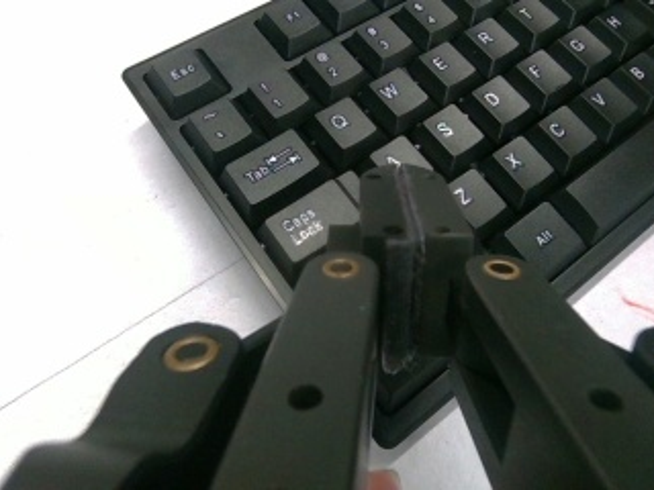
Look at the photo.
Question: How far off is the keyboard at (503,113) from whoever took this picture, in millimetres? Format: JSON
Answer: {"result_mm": 124}

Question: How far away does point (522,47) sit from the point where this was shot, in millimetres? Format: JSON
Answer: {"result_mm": 135}

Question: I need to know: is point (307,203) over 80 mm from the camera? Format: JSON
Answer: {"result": true}

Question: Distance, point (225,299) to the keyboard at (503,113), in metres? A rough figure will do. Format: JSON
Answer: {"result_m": 0.10}

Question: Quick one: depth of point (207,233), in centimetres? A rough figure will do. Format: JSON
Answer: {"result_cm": 13}

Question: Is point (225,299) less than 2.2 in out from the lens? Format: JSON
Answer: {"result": false}

